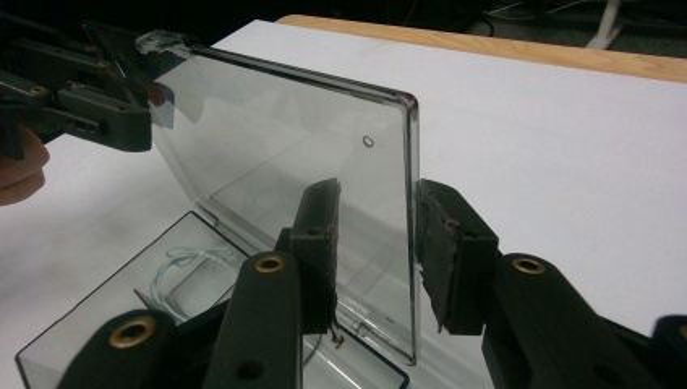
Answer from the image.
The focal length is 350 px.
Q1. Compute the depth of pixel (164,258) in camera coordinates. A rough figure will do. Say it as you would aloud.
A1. Ten inches.

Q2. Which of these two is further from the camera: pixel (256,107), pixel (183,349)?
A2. Pixel (256,107).

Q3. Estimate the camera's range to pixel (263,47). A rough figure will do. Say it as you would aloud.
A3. Twenty-one inches.

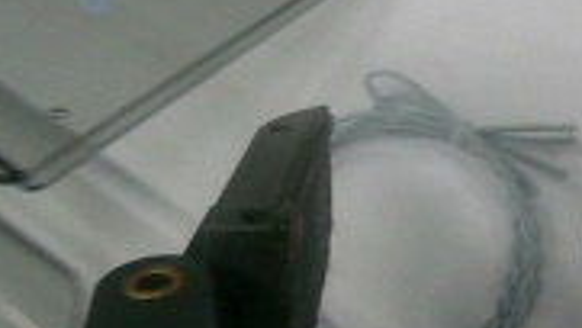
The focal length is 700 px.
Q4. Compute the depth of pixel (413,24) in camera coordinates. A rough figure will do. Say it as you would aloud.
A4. Seven inches.

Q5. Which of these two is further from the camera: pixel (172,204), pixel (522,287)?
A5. Pixel (172,204).

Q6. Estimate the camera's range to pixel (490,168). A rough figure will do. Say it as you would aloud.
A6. Six inches.

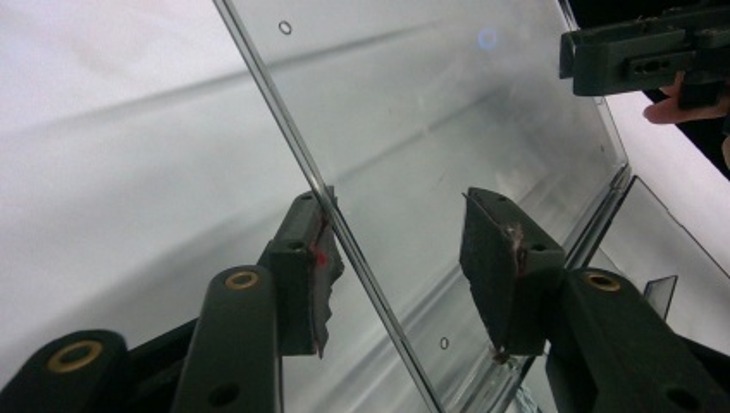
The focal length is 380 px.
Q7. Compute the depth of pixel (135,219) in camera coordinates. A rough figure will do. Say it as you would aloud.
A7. Five inches.

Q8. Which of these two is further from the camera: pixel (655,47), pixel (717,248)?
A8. Pixel (717,248).

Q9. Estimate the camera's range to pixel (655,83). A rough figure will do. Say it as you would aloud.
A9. Six inches.

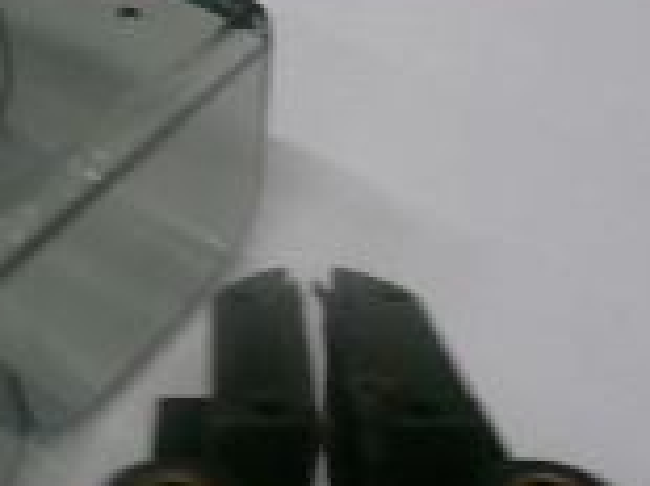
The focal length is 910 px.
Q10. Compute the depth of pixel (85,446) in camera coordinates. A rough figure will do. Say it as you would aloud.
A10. Six inches.

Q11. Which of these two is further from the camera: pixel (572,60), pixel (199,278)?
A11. Pixel (572,60).

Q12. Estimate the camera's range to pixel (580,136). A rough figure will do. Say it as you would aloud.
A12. Eight inches.

